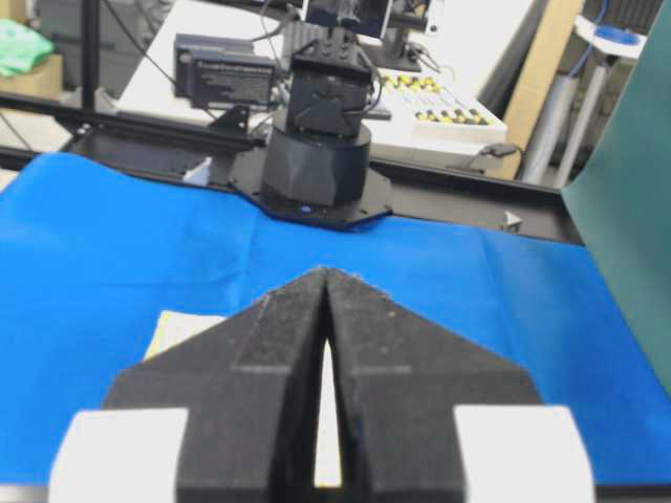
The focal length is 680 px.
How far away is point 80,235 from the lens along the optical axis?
0.682 meters

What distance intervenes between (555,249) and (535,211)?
13.2cm

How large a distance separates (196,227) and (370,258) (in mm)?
190

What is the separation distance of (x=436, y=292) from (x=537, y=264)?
0.162 metres

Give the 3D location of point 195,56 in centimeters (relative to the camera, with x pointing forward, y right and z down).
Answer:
(105.0, -20.9, -31.7)

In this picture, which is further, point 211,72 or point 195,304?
point 211,72

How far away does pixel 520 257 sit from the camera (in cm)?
80.1

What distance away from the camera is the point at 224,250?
701 mm

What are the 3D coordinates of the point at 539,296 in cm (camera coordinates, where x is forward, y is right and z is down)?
(73.1, 22.3, 3.7)

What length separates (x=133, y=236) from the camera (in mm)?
697

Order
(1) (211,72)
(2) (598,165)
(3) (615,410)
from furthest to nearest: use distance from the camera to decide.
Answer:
1. (1) (211,72)
2. (2) (598,165)
3. (3) (615,410)

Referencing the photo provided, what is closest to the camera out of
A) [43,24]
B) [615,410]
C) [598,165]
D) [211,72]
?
[615,410]

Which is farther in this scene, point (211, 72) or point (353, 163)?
point (211, 72)

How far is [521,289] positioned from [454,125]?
0.484 m

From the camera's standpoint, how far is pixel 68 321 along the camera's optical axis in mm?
576

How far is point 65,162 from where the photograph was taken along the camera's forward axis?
0.811m

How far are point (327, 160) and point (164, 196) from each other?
0.197m

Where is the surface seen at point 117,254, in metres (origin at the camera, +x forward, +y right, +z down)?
(0.664, -0.208, -0.007)

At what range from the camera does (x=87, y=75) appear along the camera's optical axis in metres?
1.023

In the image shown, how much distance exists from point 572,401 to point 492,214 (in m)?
0.381

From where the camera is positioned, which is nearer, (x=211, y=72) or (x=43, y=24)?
(x=211, y=72)

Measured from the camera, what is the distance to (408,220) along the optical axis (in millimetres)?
832

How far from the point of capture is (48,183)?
0.759m
